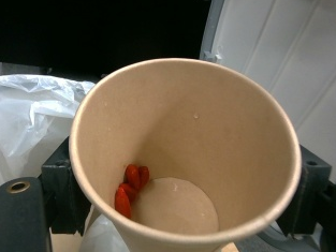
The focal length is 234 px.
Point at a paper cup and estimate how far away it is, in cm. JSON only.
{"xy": [185, 155], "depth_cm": 14.6}
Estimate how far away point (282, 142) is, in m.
0.07
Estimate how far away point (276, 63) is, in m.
0.15
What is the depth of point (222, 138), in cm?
11.1
